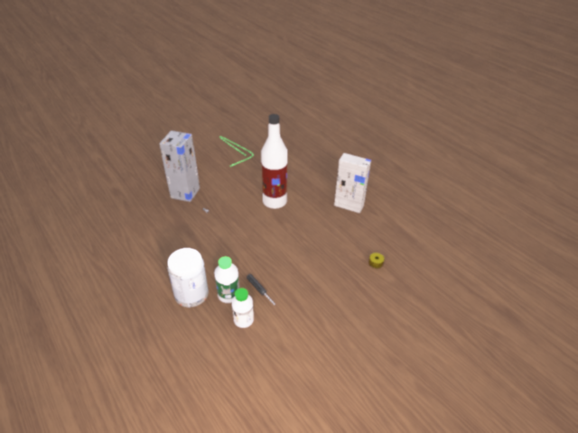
spatial distance the gear at (376, 260) to the bottle at (274, 167) (m) = 0.39
pixel (250, 150) z-depth (m) = 1.67
the bottle at (274, 167) depth (m) = 1.33
pixel (551, 207) camera distance (m) = 1.45
camera-to-box at (180, 165) distance (m) = 1.36
the gear at (376, 260) depth value (m) = 1.25
